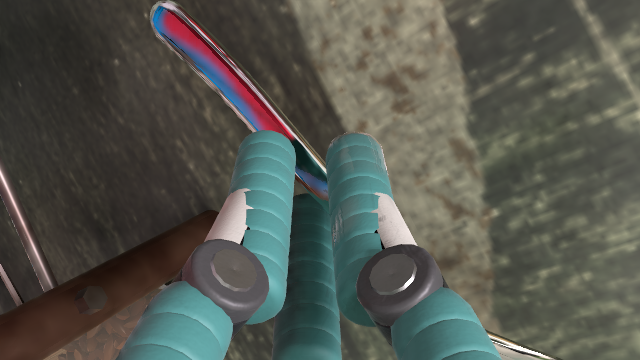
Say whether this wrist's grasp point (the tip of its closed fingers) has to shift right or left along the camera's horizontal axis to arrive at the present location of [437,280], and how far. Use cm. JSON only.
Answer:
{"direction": "right", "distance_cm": 2.1}

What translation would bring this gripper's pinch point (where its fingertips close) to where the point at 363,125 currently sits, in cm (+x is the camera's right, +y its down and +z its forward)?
(1.6, -2.2, 4.6)

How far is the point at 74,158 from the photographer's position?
0.790ft

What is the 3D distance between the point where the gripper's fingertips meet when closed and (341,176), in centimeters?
1.4

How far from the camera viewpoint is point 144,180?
0.225 metres

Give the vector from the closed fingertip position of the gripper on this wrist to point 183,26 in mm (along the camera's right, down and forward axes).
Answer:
(-34, -46, 19)

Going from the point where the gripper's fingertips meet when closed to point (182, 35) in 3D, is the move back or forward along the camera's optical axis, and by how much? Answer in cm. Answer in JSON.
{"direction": "forward", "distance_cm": 2.0}

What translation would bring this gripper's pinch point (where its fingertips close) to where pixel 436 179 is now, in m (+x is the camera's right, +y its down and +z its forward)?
(0.038, -0.005, 0.040)

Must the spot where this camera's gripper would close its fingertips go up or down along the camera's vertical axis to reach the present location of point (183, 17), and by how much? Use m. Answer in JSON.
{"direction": "up", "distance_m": 0.048}

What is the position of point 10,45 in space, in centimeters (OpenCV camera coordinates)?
(-13.3, -5.8, 24.0)

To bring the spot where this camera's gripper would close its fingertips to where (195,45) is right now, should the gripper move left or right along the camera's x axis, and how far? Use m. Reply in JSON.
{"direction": "left", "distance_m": 0.031}

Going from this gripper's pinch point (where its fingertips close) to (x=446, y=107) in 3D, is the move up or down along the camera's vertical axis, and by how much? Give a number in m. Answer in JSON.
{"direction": "up", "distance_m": 0.026}

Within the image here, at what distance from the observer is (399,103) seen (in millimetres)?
169

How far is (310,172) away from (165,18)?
58 millimetres

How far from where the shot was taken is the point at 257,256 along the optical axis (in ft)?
0.315

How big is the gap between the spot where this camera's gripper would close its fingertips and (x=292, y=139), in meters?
0.018

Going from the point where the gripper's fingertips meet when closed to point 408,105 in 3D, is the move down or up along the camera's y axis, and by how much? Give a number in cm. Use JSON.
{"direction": "up", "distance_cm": 2.7}

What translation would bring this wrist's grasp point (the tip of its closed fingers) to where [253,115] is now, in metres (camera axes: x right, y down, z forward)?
(-0.015, -0.022, 0.014)
